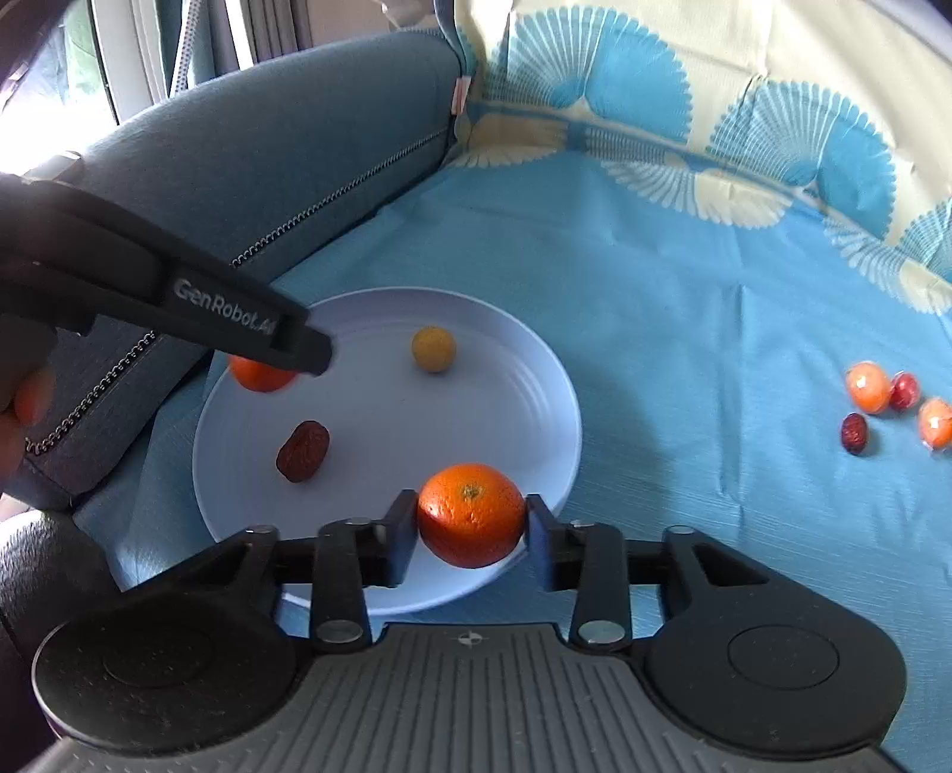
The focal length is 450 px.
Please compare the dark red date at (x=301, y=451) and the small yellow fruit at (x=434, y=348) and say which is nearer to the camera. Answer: The nearer one is the dark red date.
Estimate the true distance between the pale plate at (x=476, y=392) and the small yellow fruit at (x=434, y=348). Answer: About 35 millimetres.
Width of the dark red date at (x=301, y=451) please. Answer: It measures about 21 millimetres.
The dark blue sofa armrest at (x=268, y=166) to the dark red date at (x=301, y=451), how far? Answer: That's roughly 229 millimetres.
